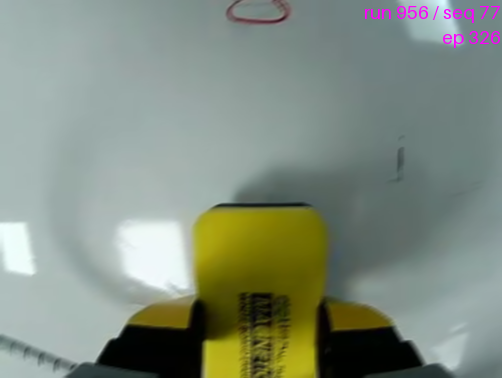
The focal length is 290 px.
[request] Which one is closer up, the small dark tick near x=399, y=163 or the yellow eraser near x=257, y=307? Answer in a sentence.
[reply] Looking at the small dark tick near x=399, y=163 and the yellow eraser near x=257, y=307, what sits nearer the lens is the yellow eraser.
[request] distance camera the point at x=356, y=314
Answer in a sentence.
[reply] Looking through the camera, the point at x=356, y=314 is about 83 mm away.
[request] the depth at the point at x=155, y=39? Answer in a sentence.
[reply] Relative to the camera, the point at x=155, y=39 sits at a depth of 145 mm.
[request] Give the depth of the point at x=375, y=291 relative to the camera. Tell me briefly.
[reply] The camera depth at the point at x=375, y=291 is 141 mm.
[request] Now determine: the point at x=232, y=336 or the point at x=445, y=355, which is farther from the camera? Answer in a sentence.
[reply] From the camera's viewpoint, the farther of the point at x=232, y=336 and the point at x=445, y=355 is the point at x=445, y=355.
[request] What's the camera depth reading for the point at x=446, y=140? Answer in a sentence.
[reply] From the viewpoint of this photo, the point at x=446, y=140 is 131 mm away.
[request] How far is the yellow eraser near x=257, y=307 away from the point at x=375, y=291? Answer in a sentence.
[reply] Measured point to point, the yellow eraser near x=257, y=307 and the point at x=375, y=291 are 80 mm apart.
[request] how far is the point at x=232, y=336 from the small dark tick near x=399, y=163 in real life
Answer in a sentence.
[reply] The distance from the small dark tick near x=399, y=163 to the point at x=232, y=336 is 114 mm.
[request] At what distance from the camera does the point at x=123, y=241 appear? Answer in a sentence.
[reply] In this image, the depth of the point at x=123, y=241 is roughly 155 mm.
